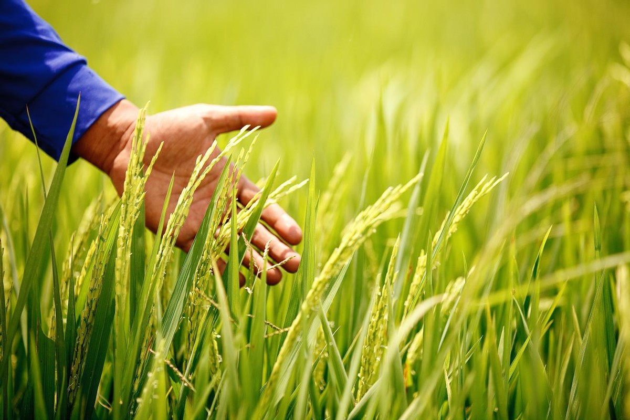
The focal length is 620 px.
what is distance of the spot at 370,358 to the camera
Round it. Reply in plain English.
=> Close to 0.54 m.
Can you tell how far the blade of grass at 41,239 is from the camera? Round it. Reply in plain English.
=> About 0.51 m.
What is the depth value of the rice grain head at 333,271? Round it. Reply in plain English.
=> It's 0.47 m away.
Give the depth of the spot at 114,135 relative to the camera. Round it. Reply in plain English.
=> Close to 0.74 m.
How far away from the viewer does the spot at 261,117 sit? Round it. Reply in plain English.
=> It's roughly 0.74 m from the lens.
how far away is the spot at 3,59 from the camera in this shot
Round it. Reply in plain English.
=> I'd say 0.73 m.
